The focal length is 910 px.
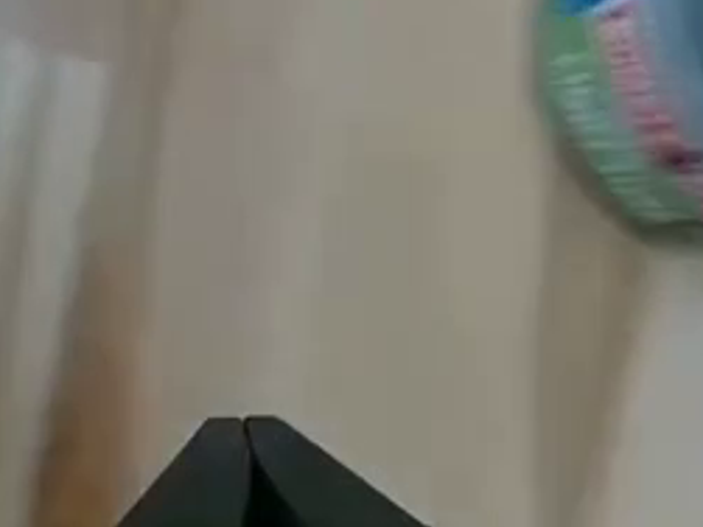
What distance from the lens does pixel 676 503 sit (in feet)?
0.645

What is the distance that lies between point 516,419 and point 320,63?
7.7cm

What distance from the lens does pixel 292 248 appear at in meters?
0.163

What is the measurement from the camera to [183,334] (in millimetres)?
151

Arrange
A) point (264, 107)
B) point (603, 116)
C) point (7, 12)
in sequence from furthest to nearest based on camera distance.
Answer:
1. point (603, 116)
2. point (264, 107)
3. point (7, 12)

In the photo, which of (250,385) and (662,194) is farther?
(662,194)

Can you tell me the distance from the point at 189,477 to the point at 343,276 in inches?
3.40

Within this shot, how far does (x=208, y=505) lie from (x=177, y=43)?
0.332 feet

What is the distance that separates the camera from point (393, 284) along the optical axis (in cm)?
17.2

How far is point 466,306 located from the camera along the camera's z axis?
0.587ft

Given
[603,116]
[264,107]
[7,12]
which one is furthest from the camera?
[603,116]

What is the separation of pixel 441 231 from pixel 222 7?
5.8 centimetres

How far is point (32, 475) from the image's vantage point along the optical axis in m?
0.135

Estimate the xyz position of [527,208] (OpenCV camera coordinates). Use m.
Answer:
(0.033, -0.011, 0.189)

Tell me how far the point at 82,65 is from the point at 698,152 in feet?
0.356

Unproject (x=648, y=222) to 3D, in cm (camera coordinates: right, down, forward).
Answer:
(5.9, -0.8, 20.1)

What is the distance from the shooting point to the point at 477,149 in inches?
7.30

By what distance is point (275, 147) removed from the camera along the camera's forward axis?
0.539 feet

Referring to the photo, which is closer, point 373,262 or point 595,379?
point 373,262

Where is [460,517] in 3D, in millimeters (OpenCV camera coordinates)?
(19, 47, 172)

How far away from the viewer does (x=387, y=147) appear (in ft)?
0.577

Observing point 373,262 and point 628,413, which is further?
point 628,413

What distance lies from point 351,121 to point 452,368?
0.050 m
